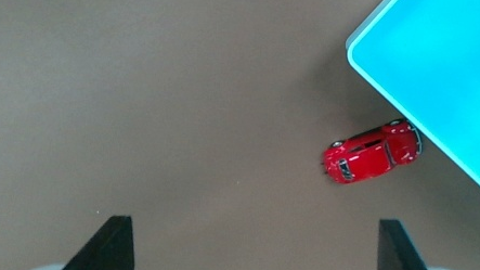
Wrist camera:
[request] Suppose the gripper extends 66 cm forward. Do the fingertips end up beyond the point level with the toy? (yes/no)
[reply] yes
[request] Is the toy right or left of the gripper's fingertips from this viewpoint?
[reply] right
